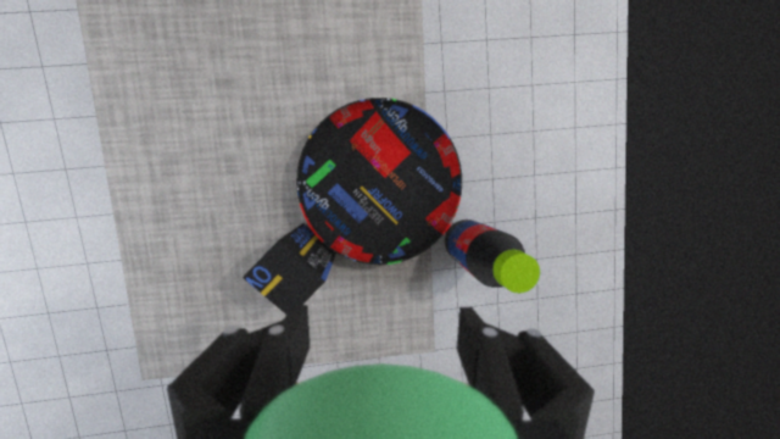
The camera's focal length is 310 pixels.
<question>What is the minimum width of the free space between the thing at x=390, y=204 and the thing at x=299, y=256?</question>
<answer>~0.8cm</answer>
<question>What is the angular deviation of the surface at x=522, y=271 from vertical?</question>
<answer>~90 deg</answer>
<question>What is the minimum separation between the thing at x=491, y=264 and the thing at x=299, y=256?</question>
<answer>~11.9cm</answer>
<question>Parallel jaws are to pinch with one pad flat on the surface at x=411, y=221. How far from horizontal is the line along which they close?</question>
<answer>~61 deg</answer>
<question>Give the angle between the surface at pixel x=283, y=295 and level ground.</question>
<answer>~0 deg</answer>
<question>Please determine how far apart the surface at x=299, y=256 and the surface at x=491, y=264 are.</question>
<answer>~14.9cm</answer>
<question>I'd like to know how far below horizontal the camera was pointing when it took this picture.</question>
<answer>~81 deg</answer>
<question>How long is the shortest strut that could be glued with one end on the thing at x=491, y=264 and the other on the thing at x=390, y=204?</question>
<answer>~1.4cm</answer>
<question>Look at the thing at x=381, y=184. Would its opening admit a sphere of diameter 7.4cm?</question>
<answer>Yes</answer>
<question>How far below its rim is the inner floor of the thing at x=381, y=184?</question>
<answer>~3.7cm</answer>
